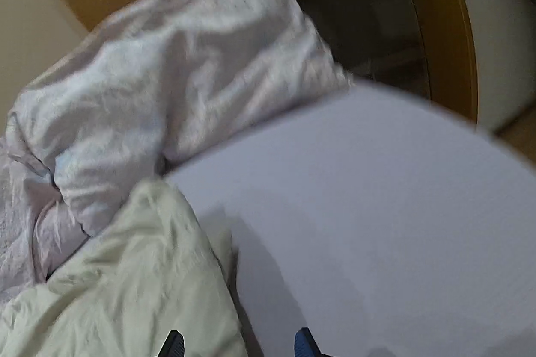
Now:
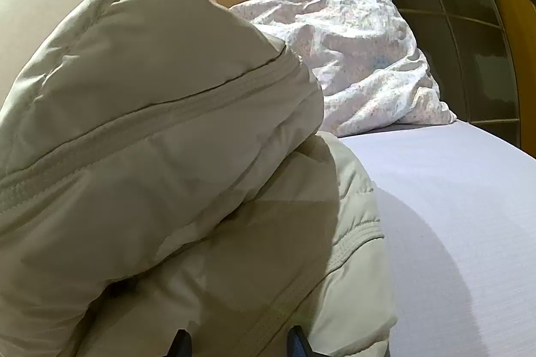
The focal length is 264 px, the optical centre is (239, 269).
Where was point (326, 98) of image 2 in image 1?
[206, 105]
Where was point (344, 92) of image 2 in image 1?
[227, 90]
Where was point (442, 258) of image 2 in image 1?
[352, 293]
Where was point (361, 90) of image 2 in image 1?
[245, 83]
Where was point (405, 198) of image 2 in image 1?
[309, 218]
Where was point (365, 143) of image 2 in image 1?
[260, 142]
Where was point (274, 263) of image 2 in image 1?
out of view
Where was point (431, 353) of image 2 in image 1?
out of view
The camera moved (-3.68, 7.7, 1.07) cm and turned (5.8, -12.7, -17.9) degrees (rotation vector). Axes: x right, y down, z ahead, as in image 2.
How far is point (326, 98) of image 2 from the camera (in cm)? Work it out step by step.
In image 1: (206, 105)
Lens distortion: too large to triangulate
Depth by eye ≈ 36.0 cm
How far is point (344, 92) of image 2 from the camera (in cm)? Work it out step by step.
In image 1: (227, 90)
Lens distortion: too large to triangulate
Depth by eye ≈ 35.1 cm
